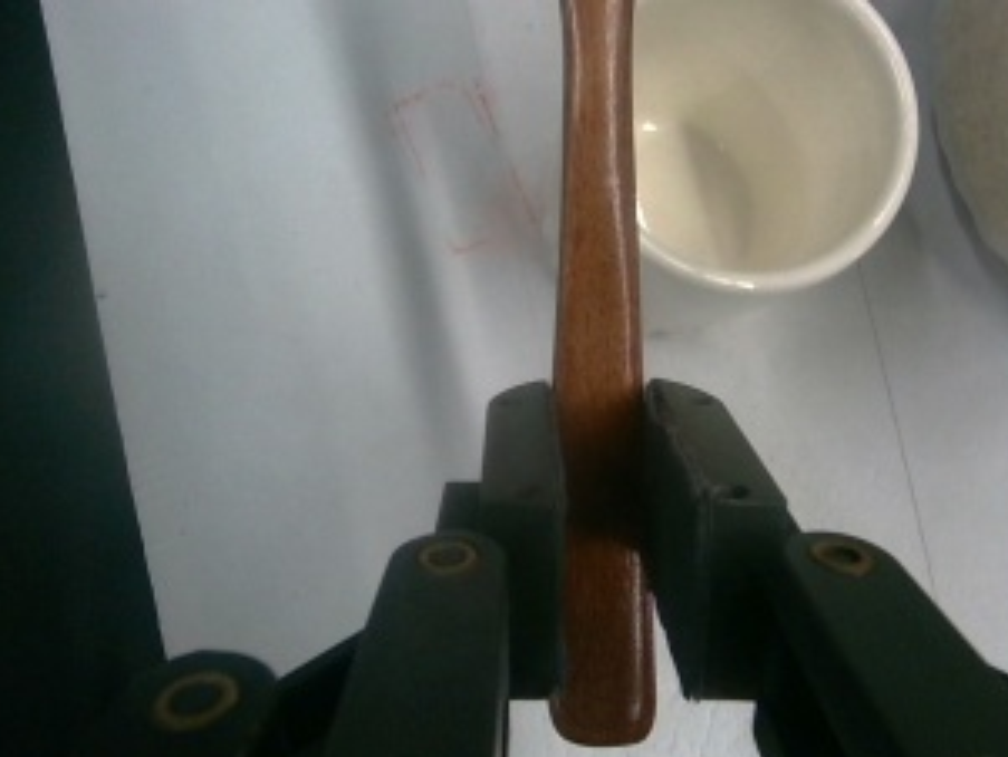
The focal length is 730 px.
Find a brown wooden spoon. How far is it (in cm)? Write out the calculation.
Pixel: (597, 252)
Edge pixels: (554, 373), (641, 373)
Span in pixels = 641 - 554 = 87 px
Physical span ≈ 1.1 cm
Distance from the camera = focal length × physical span / span in pixels = 730 × 1.1 / 87 = 9.2 cm
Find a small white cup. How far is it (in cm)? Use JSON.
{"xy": [765, 135], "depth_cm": 17.1}
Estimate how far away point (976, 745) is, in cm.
4.9
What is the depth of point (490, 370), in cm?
19.2
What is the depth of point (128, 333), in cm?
18.5
